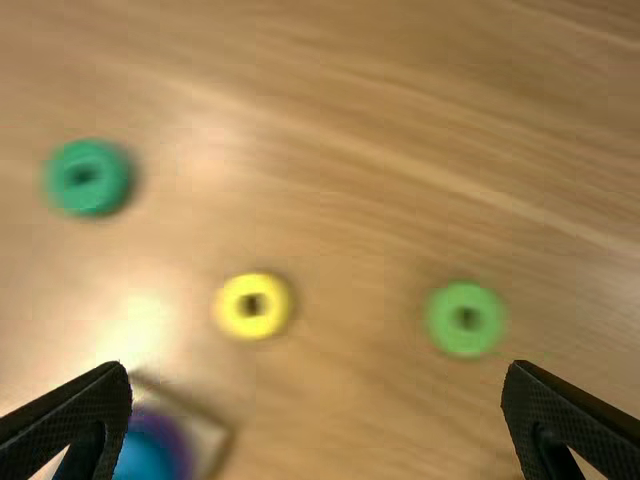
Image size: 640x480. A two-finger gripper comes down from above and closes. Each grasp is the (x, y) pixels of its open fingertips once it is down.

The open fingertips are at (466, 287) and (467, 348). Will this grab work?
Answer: No

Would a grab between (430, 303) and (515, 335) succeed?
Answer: No

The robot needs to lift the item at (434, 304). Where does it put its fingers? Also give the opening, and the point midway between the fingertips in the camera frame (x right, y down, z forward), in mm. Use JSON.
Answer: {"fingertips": [[466, 368], [468, 269]], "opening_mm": 72, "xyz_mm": [113, 56, 286]}

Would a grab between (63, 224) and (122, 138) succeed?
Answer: Yes

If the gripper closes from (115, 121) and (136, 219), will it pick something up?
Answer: No

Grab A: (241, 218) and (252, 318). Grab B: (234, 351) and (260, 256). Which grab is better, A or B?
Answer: B

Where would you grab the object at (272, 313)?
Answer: [[252, 261], [254, 353]]

